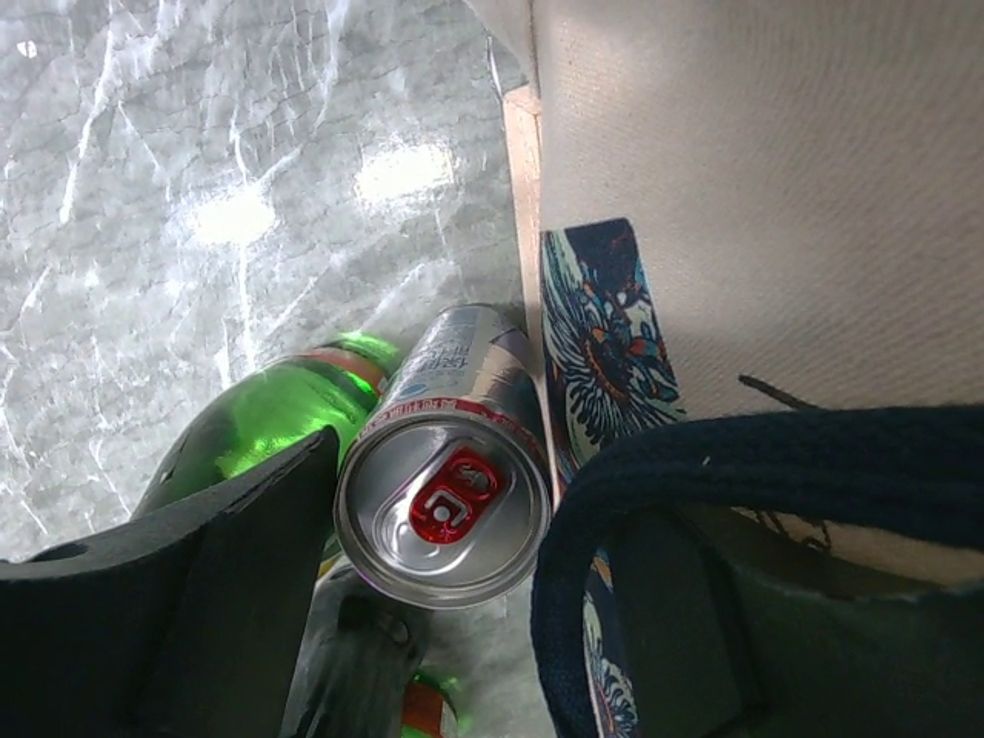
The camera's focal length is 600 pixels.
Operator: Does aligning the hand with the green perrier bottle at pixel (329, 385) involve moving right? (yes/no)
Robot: No.
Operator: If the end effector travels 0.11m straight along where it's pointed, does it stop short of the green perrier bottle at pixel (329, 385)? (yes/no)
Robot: No.
